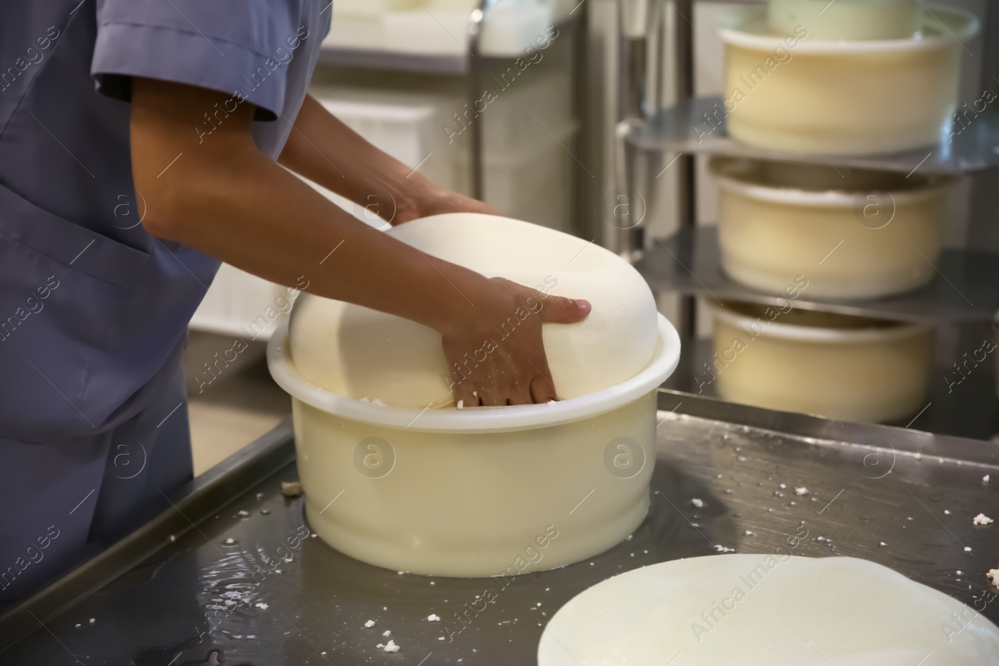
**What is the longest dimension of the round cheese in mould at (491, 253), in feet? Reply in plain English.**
Roughly 1.0 feet.

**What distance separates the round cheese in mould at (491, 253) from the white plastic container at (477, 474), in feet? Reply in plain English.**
Somewhere around 0.6 feet.

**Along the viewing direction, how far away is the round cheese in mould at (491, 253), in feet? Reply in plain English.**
That's 4.2 feet.

